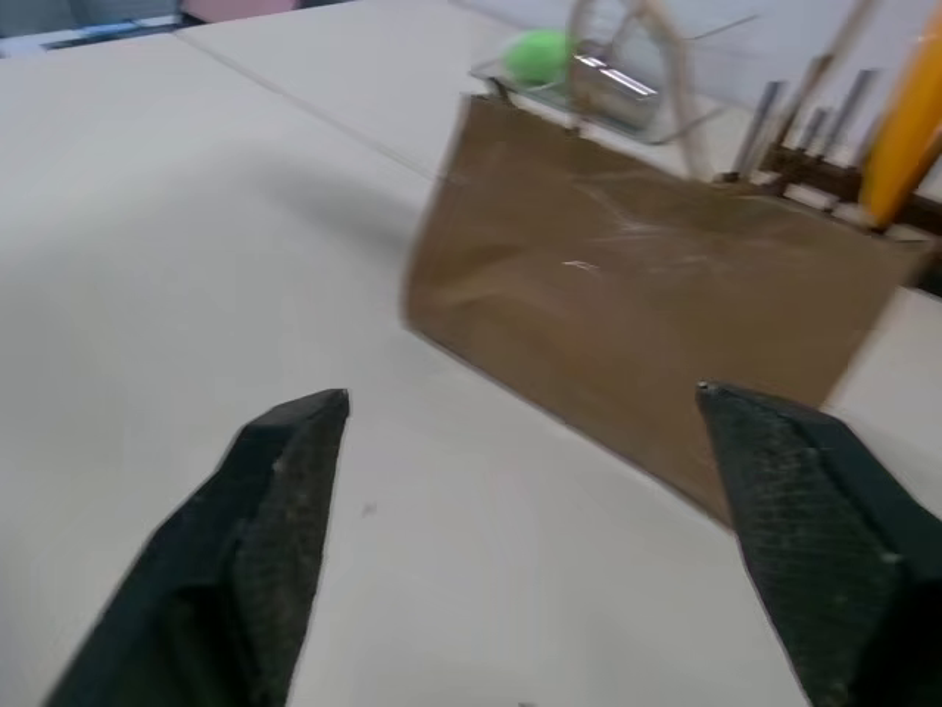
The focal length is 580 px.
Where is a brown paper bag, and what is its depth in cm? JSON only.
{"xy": [604, 283], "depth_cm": 26.7}
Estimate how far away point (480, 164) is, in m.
0.29
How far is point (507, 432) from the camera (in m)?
0.29
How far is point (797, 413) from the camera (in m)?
0.08
